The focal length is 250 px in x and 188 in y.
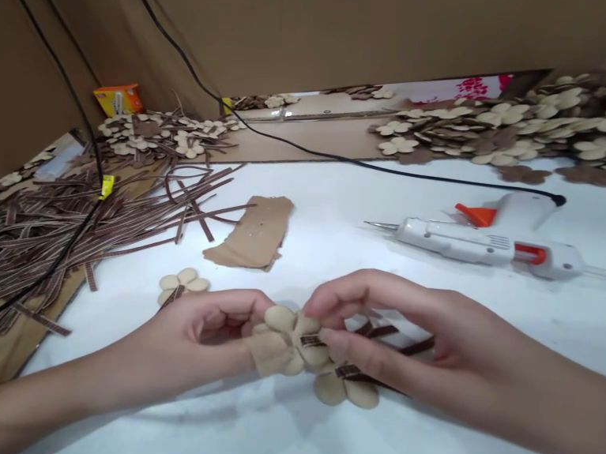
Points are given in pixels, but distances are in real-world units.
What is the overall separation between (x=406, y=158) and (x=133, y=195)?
369mm

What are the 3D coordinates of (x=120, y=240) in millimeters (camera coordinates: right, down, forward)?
(-199, 22, 236)

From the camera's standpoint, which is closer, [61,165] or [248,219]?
[248,219]

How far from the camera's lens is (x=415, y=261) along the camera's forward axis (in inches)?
9.88

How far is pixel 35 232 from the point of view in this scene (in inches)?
8.52

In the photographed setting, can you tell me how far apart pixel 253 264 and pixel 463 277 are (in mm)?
170

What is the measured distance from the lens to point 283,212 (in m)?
0.283

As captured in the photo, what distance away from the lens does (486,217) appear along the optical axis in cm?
27.7

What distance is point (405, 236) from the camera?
0.253 m

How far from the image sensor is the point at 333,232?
0.268 metres

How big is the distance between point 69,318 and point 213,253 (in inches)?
5.69

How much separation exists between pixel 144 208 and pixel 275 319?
248 mm

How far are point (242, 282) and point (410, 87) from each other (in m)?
0.545

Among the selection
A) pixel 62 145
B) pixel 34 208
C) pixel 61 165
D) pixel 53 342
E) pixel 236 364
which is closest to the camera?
pixel 236 364

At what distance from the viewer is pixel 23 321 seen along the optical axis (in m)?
0.165

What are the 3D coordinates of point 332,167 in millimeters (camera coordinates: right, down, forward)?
(38, -109, 360)

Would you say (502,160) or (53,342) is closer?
(53,342)

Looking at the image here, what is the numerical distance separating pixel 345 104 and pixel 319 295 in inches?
21.92

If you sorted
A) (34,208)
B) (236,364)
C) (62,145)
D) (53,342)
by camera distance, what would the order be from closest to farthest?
(236,364) → (53,342) → (34,208) → (62,145)

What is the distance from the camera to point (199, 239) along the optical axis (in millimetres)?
252

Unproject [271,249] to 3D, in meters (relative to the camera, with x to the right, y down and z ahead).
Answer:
(-0.031, 0.028, 0.243)

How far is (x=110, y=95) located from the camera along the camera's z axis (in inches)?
14.16

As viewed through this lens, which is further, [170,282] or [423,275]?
[423,275]
